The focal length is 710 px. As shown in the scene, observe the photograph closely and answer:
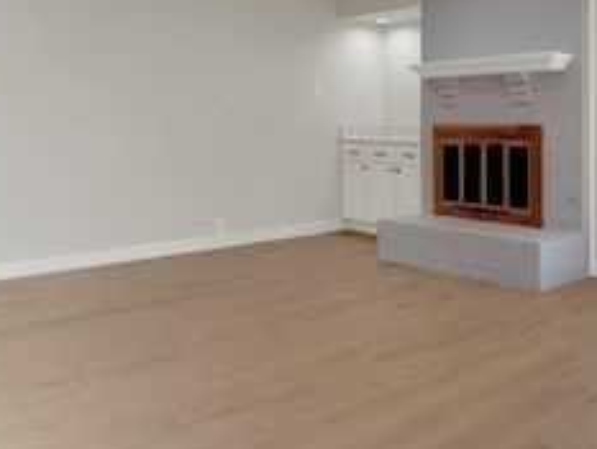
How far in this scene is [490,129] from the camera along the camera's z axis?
5.44m

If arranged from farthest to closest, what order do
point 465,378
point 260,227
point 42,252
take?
point 260,227 → point 42,252 → point 465,378

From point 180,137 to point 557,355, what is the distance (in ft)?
12.8

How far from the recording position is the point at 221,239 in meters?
6.56

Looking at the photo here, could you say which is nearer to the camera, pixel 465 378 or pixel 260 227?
pixel 465 378

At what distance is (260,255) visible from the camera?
20.1ft

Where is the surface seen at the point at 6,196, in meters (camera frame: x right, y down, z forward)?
(-2.02, -0.25, 5.51)

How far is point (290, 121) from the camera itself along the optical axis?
6.88 metres

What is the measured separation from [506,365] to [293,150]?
4032mm

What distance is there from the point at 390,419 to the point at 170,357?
4.21 feet

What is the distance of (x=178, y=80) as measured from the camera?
6150 millimetres

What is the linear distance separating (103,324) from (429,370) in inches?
75.9

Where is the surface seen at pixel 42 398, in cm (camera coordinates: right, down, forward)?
(-99, 67, 324)

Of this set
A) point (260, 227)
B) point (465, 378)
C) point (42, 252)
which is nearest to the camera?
point (465, 378)

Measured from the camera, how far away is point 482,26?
5400mm

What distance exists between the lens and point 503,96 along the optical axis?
5.32 meters

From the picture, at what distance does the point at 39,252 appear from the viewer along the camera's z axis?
5.69 metres

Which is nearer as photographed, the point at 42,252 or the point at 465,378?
the point at 465,378

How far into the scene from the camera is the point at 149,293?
4.96 metres

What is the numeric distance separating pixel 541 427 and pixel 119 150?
4254 millimetres

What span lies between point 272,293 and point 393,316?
0.97 m

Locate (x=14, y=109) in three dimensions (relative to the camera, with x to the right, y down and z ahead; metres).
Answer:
(-2.00, -0.88, 5.46)
